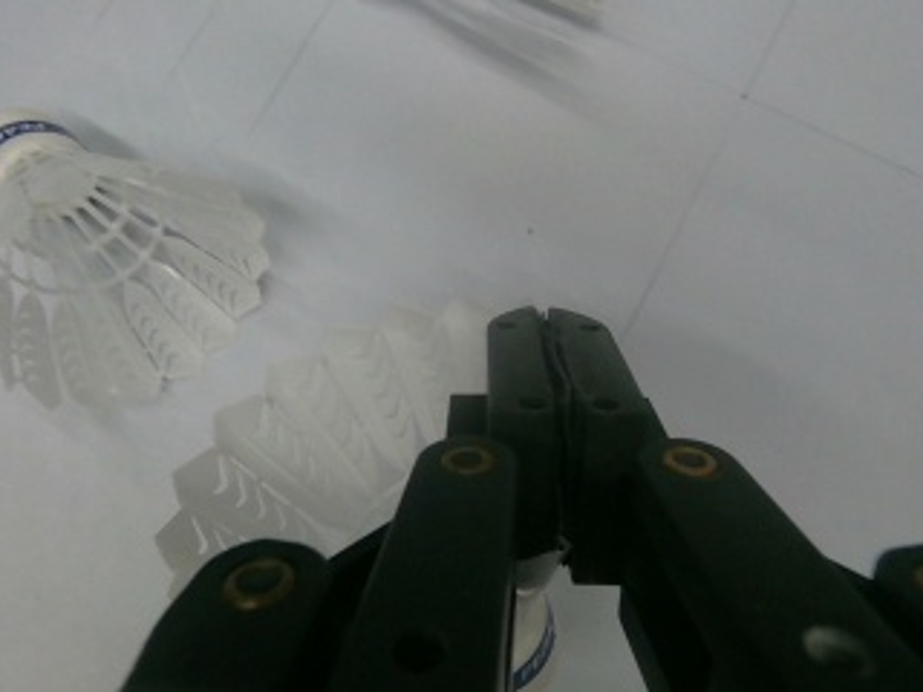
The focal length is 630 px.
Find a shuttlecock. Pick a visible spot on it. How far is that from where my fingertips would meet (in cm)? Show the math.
Where the fingertips would meet: at (541, 394), depth ~ 11.2 cm
Shuttlecock: at (122, 266), depth ~ 17.3 cm
Ahead = object depth - fingertip depth = 17.3 - 11.2 = 6.1 cm
Right of the fingertips ~ -11.1 cm
Down from the fingertips ~ -3.1 cm
Total distance = sqrt(ahead**2 + right**2 + down**2) = sqrt(6.1**2 + (-11.1)**2 + (-3.1)**2) = 13.0 cm
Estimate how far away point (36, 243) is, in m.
0.176
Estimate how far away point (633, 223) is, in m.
0.170
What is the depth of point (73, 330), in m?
0.170
